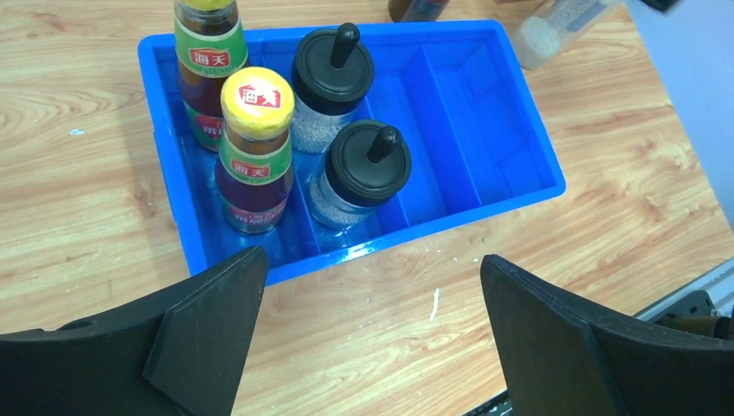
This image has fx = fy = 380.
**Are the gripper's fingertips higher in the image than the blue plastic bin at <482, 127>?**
no

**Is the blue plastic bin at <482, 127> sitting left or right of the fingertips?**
right

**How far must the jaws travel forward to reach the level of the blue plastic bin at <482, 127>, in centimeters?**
28.4

